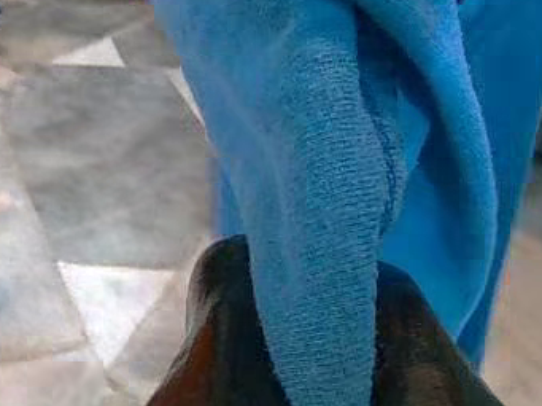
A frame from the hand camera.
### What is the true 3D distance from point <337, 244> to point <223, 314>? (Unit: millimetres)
I get 16 mm.

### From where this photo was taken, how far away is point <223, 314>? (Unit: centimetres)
Roughly 7.0 cm.

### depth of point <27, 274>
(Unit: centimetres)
Its depth is about 86.3 cm.

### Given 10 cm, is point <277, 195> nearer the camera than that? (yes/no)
yes

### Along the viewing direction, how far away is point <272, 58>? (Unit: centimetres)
Roughly 7.7 cm.

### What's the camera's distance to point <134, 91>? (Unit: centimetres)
I'd say 112.9 cm.

